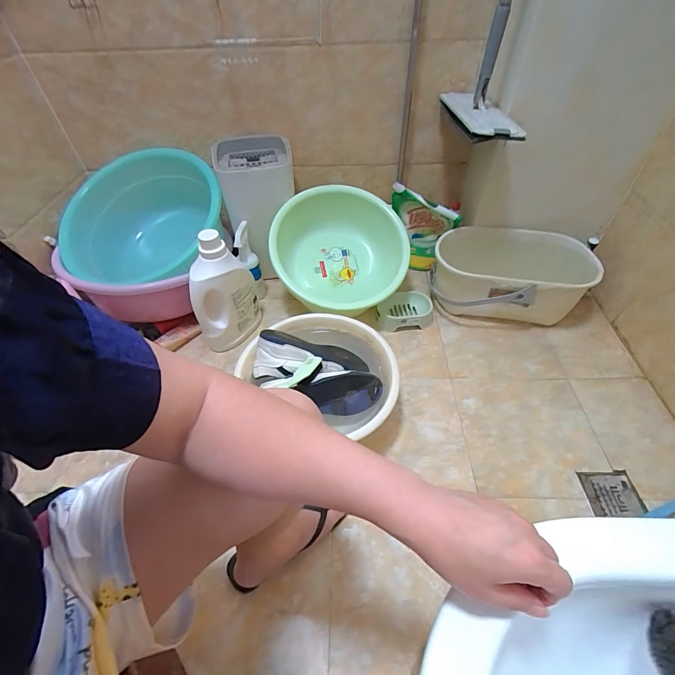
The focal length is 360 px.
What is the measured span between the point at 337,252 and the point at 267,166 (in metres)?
0.30

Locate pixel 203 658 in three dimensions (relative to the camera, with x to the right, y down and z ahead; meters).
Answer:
(-0.213, 0.510, 0.569)

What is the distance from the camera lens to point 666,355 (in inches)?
31.11

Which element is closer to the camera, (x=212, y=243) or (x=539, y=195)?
(x=212, y=243)

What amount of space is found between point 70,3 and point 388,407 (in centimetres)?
104.8

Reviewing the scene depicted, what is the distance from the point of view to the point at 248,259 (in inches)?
39.56

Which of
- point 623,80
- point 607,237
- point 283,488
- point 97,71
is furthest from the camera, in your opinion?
point 607,237

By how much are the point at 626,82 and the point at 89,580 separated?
3.904ft

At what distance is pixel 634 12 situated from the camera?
2.105 feet

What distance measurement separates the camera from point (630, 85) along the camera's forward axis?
2.421 ft

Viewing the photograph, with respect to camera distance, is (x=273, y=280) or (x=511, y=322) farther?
(x=273, y=280)

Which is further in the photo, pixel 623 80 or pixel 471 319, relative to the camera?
pixel 471 319

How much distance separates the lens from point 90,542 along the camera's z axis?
346 millimetres

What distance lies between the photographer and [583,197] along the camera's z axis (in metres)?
0.94

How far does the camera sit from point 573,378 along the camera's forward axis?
87.6 centimetres

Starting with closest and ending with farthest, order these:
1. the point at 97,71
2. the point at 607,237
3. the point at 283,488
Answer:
the point at 283,488 < the point at 97,71 < the point at 607,237

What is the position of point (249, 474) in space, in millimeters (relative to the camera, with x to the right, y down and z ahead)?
(-68, 106, 275)

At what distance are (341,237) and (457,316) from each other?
1.350 ft

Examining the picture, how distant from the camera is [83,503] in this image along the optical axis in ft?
1.21

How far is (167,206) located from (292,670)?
1098 mm

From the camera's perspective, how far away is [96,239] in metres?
0.95

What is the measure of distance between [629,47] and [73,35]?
45.04 inches

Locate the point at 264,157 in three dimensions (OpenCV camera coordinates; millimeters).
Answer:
(-201, -494, 981)
